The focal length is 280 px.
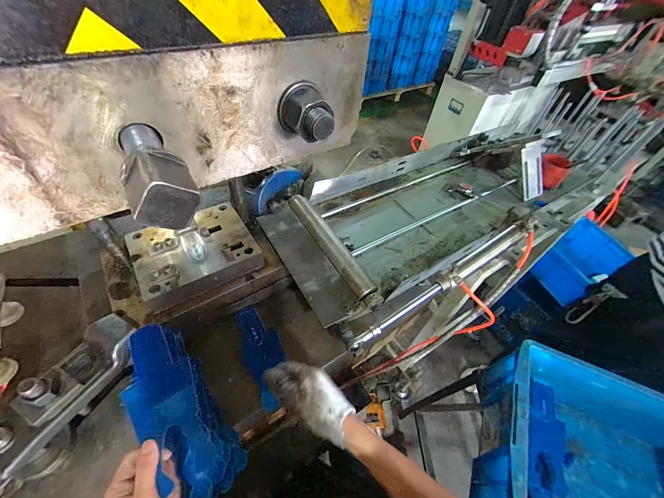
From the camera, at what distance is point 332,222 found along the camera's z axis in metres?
0.68

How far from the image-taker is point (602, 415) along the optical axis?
0.59 meters

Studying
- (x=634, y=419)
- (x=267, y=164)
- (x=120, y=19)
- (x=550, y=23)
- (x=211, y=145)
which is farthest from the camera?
(x=550, y=23)

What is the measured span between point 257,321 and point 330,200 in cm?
35.3

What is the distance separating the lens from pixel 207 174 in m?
0.24

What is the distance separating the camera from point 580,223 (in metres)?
1.50

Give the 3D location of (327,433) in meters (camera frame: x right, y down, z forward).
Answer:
(-0.006, 0.218, 0.332)

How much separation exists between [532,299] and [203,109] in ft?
5.32

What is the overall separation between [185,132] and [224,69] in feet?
0.17

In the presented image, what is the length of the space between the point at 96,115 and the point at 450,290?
0.76m

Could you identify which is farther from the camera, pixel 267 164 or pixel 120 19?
pixel 267 164

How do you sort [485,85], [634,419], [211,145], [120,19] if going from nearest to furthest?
[120,19], [211,145], [634,419], [485,85]

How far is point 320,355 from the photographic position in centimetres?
53.0

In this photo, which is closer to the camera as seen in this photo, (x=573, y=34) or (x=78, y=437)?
(x=78, y=437)

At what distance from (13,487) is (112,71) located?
562mm

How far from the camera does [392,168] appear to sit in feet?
2.59

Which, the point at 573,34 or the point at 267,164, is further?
the point at 573,34

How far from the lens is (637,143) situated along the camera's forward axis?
1.41 metres

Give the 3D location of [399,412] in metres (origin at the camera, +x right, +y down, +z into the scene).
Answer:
(0.293, 0.711, 1.218)

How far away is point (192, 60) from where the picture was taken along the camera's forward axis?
18.3 centimetres

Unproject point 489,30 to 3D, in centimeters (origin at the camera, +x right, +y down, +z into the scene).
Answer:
(69.4, -96.4, 124.3)

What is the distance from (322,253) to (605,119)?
185.2cm

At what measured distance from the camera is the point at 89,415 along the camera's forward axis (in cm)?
43.3
